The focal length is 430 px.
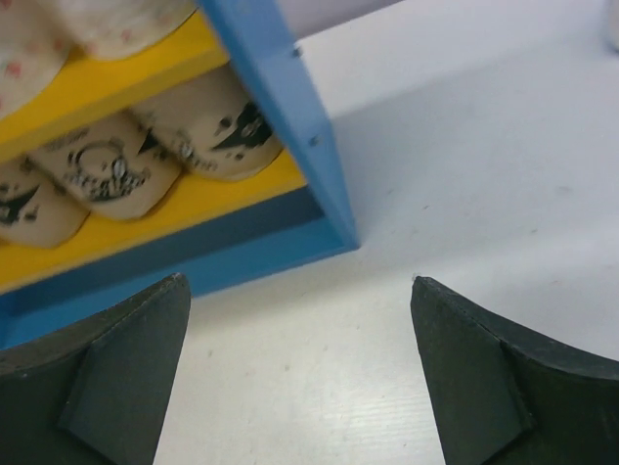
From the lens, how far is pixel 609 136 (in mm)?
419

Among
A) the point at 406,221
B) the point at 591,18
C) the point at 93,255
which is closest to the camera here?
the point at 93,255

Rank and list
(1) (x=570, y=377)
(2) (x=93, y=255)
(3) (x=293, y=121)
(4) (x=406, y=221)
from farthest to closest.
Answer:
(4) (x=406, y=221), (2) (x=93, y=255), (3) (x=293, y=121), (1) (x=570, y=377)

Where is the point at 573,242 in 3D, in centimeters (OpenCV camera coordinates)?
(24.0, 0.9, 38.4)

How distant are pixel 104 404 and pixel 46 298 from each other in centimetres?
59.7

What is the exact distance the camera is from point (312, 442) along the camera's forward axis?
381 millimetres

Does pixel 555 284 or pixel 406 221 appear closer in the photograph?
pixel 555 284

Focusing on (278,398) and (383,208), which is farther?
(383,208)

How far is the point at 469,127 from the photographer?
482mm

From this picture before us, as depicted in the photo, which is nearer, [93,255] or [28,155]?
[28,155]

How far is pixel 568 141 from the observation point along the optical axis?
0.431 m

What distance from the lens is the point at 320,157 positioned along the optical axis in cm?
38.4

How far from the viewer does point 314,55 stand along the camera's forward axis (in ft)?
2.110

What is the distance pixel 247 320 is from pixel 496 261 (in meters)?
0.262

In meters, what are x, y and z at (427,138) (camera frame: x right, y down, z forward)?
(0.138, -0.110, 0.496)

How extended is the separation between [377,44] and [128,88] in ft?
1.455

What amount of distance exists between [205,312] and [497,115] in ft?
1.316

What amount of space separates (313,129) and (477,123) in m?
0.217

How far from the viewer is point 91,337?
0.291 ft

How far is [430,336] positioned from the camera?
12.8cm

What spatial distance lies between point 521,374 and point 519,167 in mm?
414

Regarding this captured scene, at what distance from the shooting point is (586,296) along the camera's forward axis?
1.178 ft

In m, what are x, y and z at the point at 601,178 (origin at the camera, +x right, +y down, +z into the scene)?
(0.279, -0.051, 0.401)
